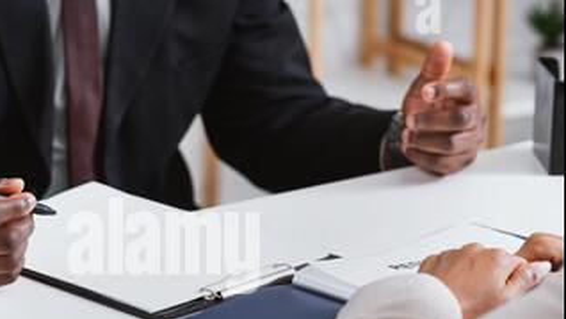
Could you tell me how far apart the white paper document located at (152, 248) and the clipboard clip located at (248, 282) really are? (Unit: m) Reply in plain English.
The real-world distance between the white paper document located at (152, 248) and the clipboard clip located at (248, 282) is approximately 0.13 m.

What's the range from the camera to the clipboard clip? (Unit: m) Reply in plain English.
The clipboard clip lies at roughly 1.94 m from the camera.

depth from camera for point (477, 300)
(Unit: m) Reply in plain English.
In camera coordinates, point (477, 300) has a depth of 1.74 m.

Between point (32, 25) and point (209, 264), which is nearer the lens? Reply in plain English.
Depth-wise, of point (209, 264) and point (32, 25), the nearer is point (209, 264).

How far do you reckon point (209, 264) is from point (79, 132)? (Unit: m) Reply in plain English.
Between point (209, 264) and point (79, 132), the distance is 0.44 m.

